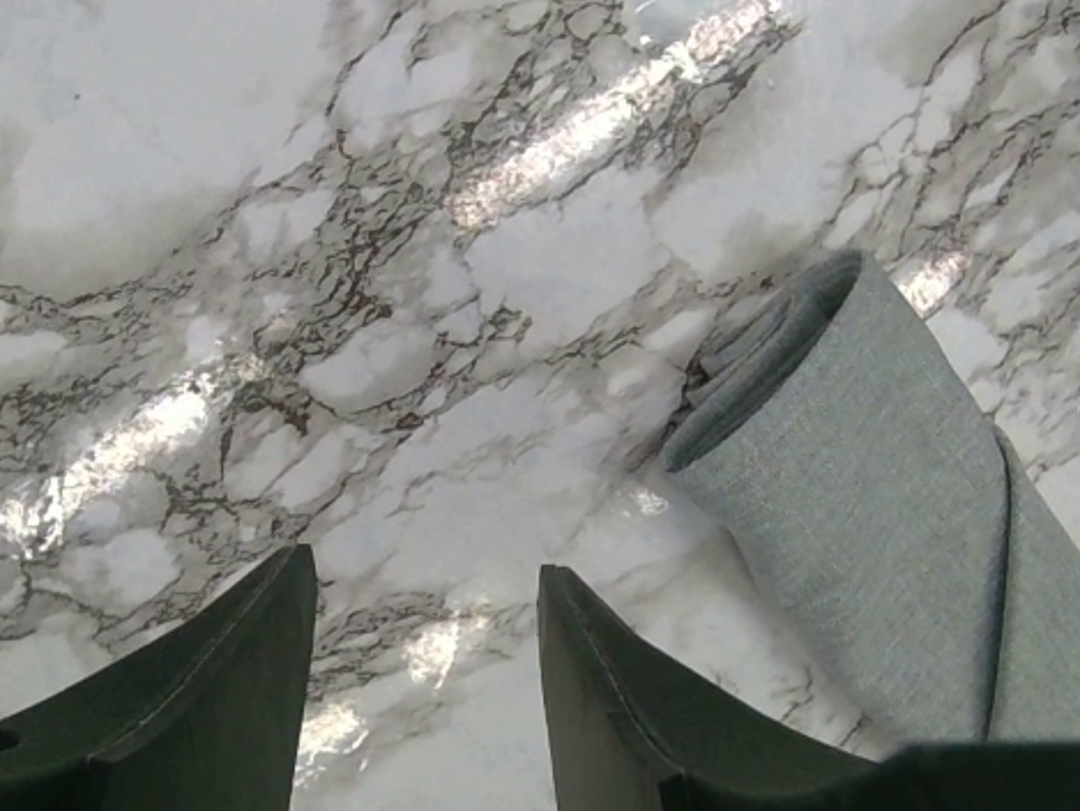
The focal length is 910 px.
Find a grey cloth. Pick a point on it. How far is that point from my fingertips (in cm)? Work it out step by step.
Where the fingertips would meet: at (418, 585), depth ~ 14.9 cm
Grey cloth: at (878, 505), depth ~ 27.2 cm
Forward = object depth - fingertip depth = 27.2 - 14.9 = 12.3 cm
Right of the fingertips ~ 13.4 cm
Down from the fingertips ~ -0.8 cm
Straight-line distance = sqrt(forward**2 + right**2 + down**2) = sqrt(12.3**2 + 13.4**2 + (-0.8)**2) = 18.2 cm
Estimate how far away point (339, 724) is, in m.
0.280
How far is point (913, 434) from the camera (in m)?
0.271
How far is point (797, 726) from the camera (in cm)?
30.5
